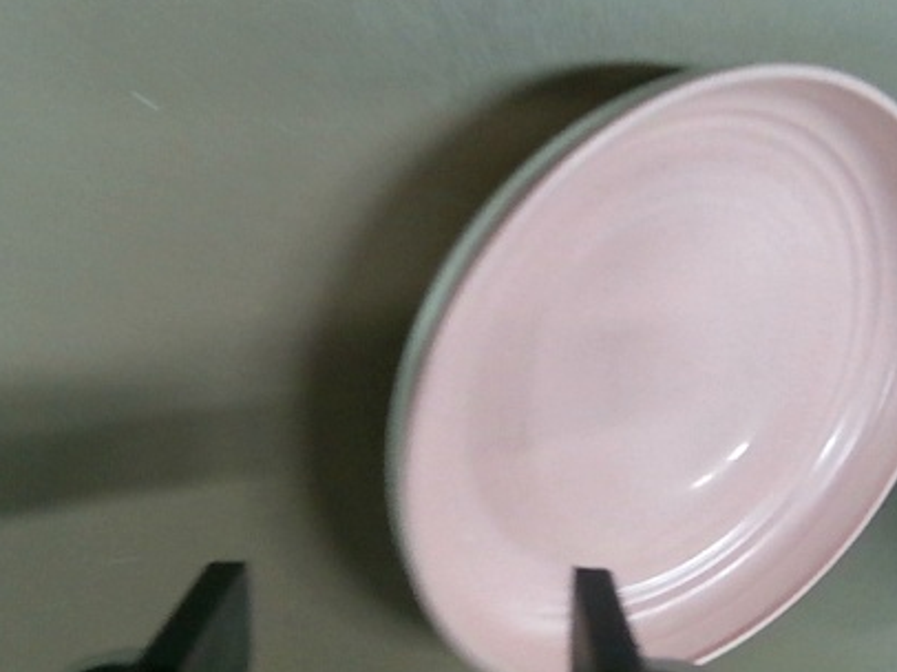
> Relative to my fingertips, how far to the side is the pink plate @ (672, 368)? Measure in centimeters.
right by 7.4 cm
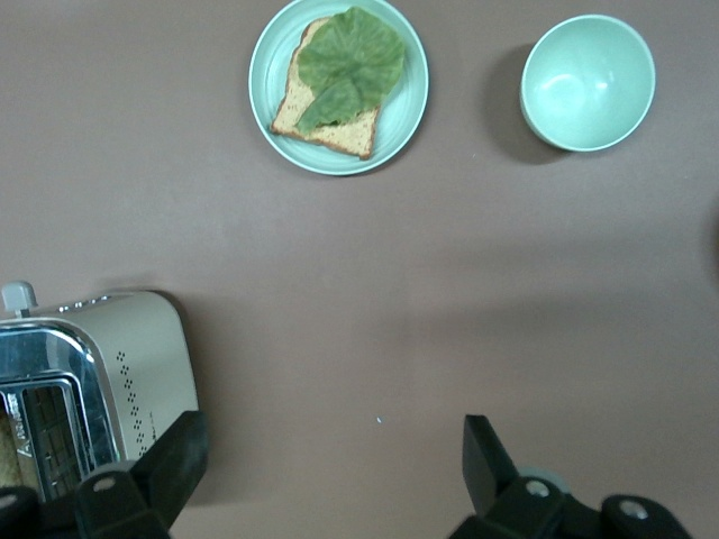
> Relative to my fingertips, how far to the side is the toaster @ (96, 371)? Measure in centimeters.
left by 21.5 cm
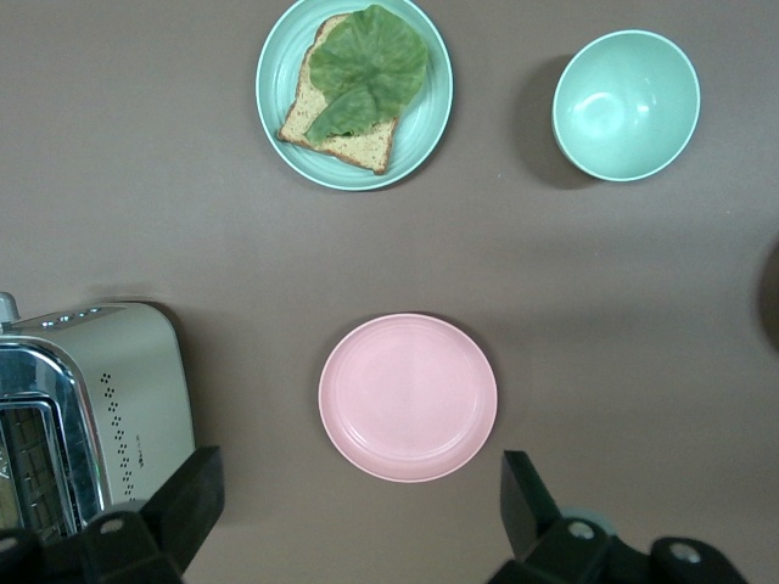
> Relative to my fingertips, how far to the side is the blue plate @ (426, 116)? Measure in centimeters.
right by 4.4 cm
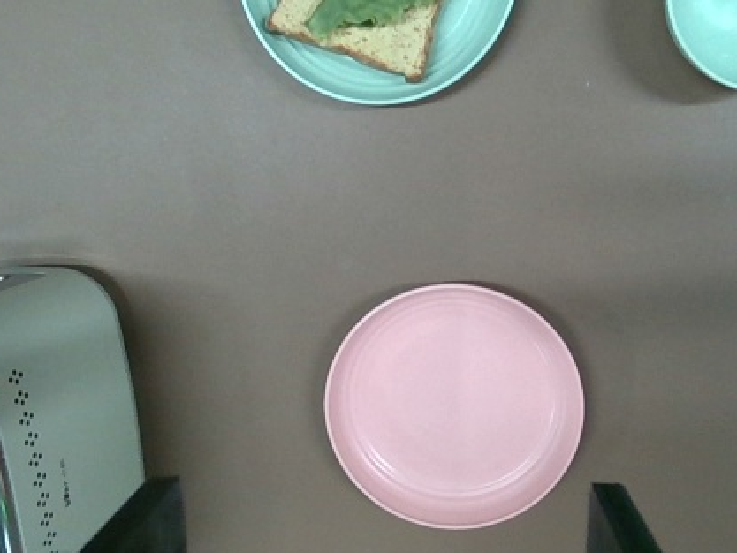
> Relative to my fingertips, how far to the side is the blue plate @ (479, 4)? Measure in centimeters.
right by 4.4 cm
